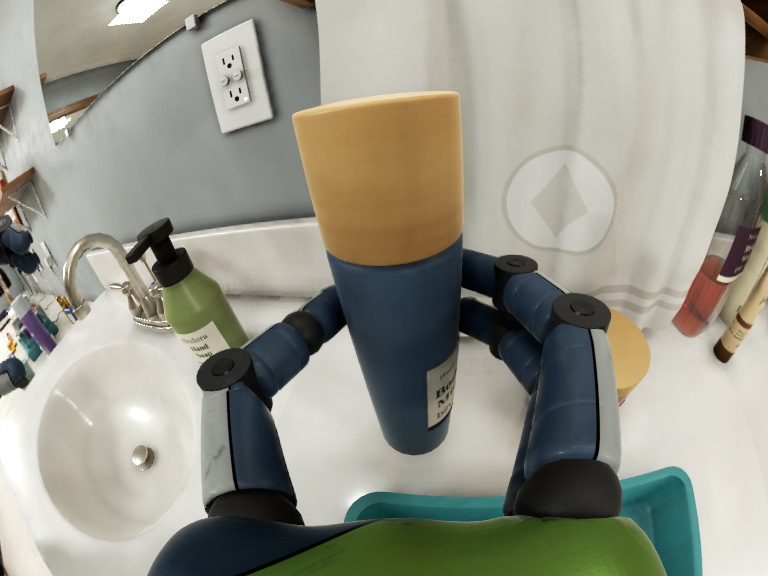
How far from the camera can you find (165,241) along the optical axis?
0.222 m

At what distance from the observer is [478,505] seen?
0.138 m

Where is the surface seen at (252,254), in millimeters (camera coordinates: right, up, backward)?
(-175, 45, -368)

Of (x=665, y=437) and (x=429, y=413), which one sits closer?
(x=429, y=413)

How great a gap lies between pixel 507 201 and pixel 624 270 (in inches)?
5.53

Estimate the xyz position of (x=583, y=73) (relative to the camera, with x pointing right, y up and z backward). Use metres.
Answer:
(0.130, 0.140, -0.126)

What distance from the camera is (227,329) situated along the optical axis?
0.282 m

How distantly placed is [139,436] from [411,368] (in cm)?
56.8

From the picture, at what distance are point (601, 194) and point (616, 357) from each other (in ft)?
0.370

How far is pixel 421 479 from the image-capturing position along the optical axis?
0.652ft

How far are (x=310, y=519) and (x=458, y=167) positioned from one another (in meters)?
0.251

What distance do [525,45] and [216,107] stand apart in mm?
315

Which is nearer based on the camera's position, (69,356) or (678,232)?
(678,232)

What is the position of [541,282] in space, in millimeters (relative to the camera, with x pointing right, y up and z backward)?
(48, 2, -82)

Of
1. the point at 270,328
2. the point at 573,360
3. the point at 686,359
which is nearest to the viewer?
the point at 573,360

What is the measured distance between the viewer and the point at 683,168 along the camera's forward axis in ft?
0.425

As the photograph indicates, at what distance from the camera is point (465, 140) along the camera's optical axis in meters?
0.177

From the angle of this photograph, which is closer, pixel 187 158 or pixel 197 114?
pixel 197 114

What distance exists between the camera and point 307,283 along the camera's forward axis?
382 mm

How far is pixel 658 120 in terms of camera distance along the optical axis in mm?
122

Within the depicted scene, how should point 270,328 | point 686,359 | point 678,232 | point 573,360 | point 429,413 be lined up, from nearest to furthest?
point 573,360 → point 270,328 → point 429,413 → point 678,232 → point 686,359

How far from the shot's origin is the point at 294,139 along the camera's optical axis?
282mm

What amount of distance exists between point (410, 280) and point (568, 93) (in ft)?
0.584
